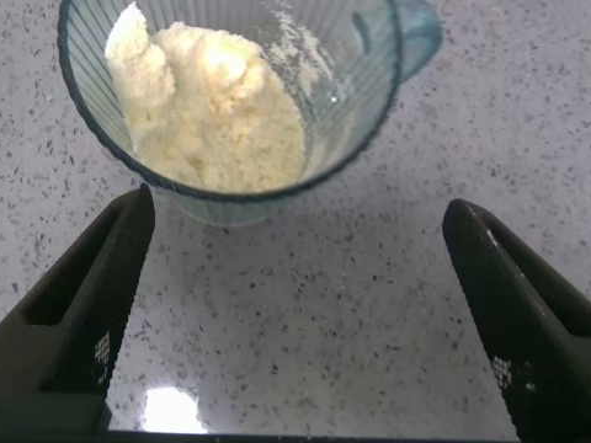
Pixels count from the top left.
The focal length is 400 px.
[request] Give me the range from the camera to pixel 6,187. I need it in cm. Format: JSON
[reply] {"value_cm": 18.1}
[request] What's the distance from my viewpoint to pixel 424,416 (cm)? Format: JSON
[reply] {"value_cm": 20.3}
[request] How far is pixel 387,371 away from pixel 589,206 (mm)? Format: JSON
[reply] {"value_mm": 150}
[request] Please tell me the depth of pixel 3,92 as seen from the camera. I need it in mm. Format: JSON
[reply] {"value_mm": 187}
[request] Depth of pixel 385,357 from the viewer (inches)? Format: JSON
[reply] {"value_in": 8.0}
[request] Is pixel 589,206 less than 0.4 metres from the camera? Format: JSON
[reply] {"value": true}
